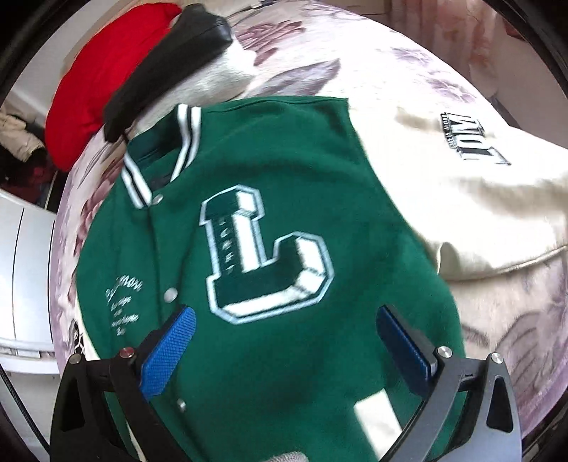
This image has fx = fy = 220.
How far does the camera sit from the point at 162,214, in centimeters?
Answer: 24.7 centimeters
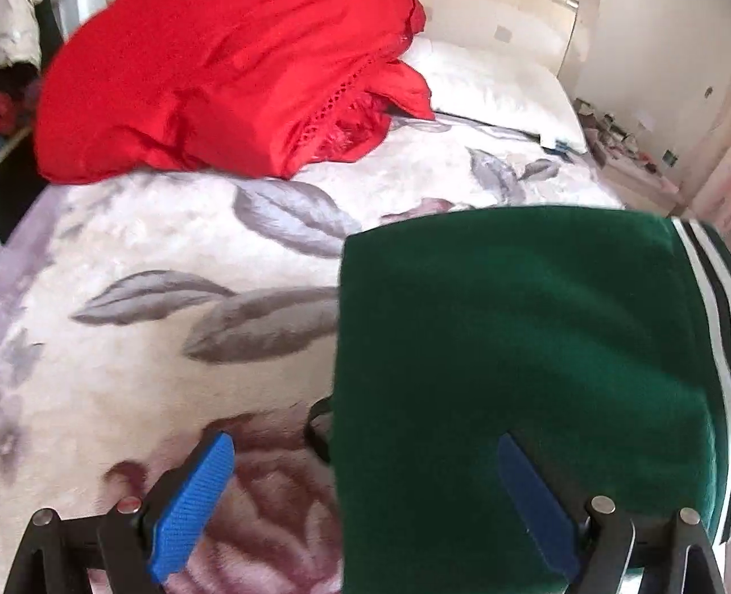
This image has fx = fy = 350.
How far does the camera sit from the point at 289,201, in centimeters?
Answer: 46.4 centimeters
